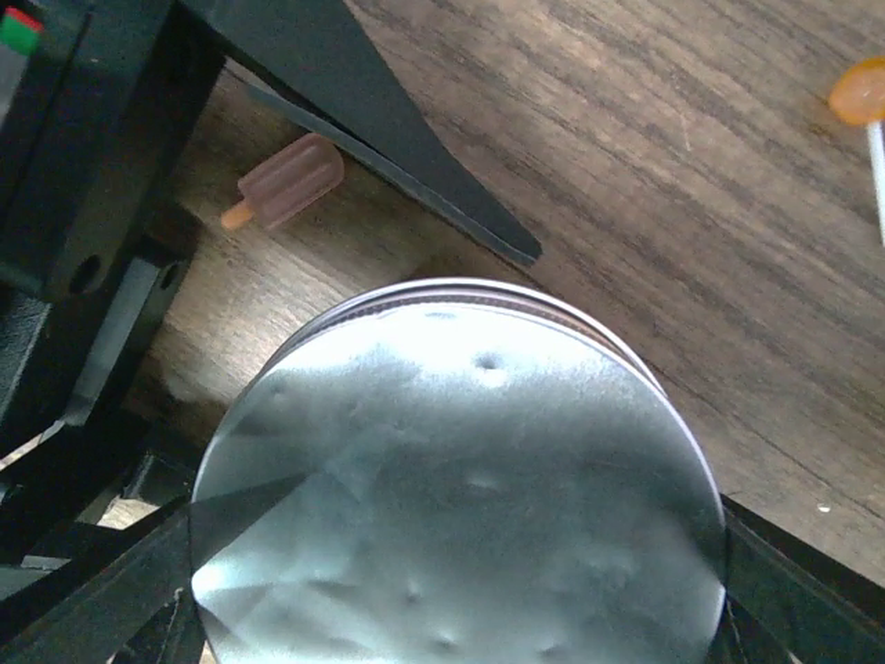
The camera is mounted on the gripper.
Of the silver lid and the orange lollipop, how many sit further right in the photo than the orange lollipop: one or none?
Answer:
none
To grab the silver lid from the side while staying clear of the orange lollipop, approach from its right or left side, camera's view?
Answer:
left
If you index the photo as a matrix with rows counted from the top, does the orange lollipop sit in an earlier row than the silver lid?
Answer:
yes
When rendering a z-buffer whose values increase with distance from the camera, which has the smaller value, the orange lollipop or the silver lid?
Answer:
the silver lid
